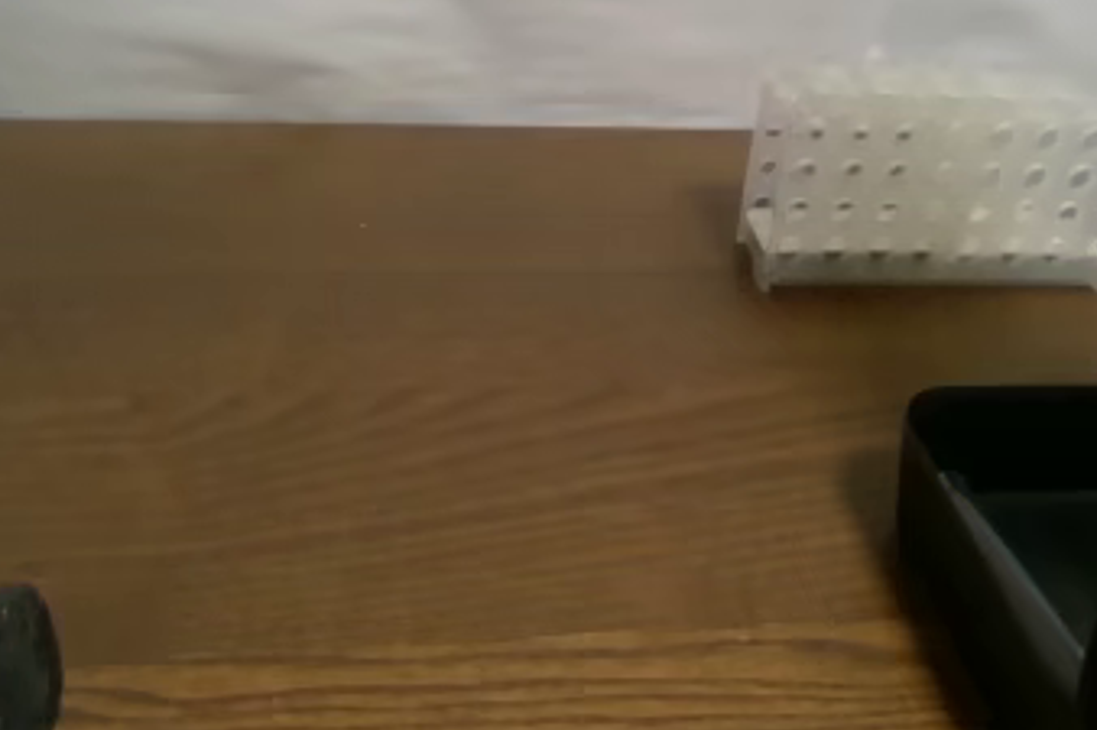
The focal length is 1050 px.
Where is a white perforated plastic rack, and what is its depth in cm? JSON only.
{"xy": [942, 176], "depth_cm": 47.8}
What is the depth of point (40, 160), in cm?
55.9
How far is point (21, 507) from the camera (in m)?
0.342
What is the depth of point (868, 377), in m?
0.436
